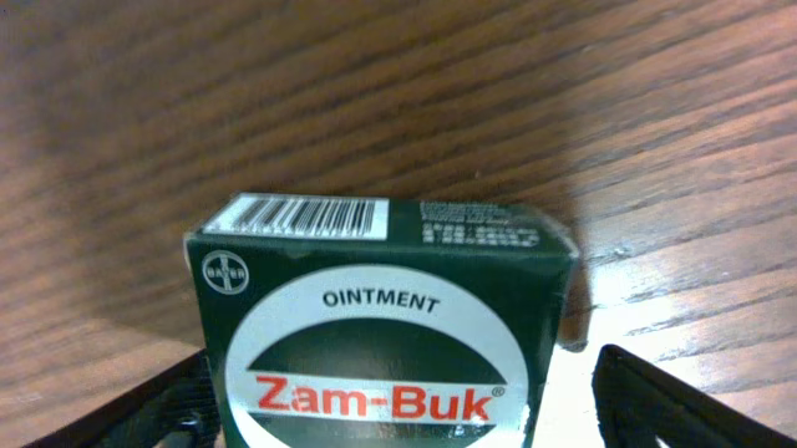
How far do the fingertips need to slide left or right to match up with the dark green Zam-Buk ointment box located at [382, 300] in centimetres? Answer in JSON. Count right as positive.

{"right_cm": -0.2}

